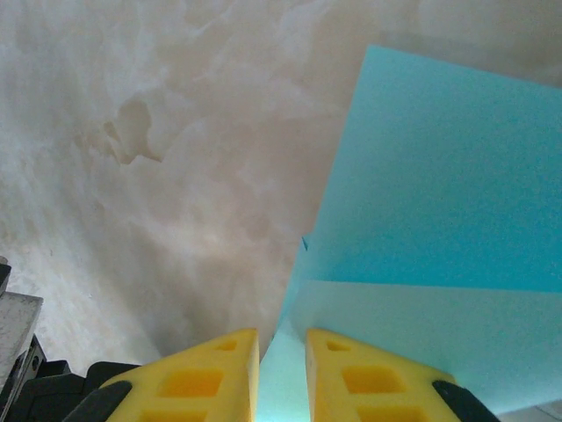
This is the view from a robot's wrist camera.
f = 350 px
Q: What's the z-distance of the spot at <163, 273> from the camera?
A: 0.16 metres
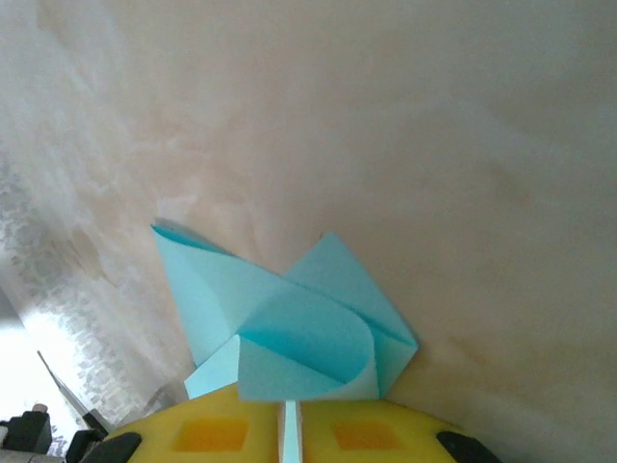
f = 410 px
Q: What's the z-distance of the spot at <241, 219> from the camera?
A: 0.08 metres
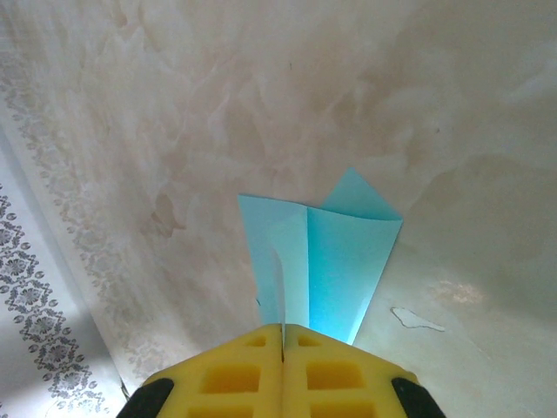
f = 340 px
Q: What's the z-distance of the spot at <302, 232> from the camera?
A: 0.13 metres
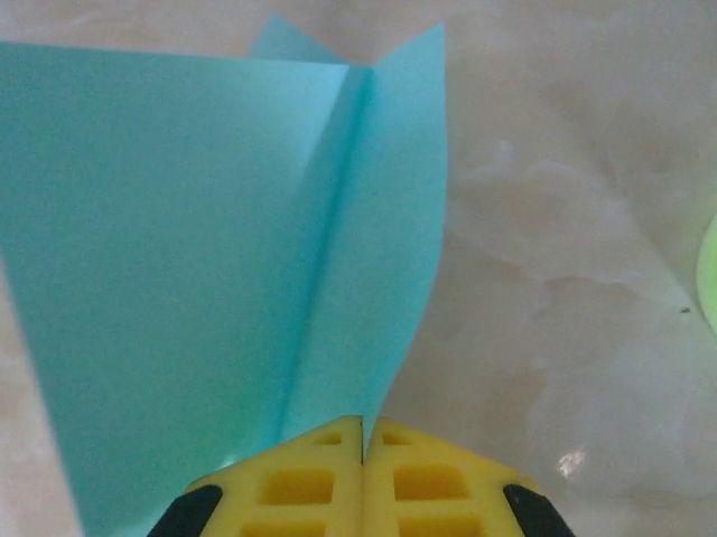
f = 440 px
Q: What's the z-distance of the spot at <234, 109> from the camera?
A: 0.10 metres
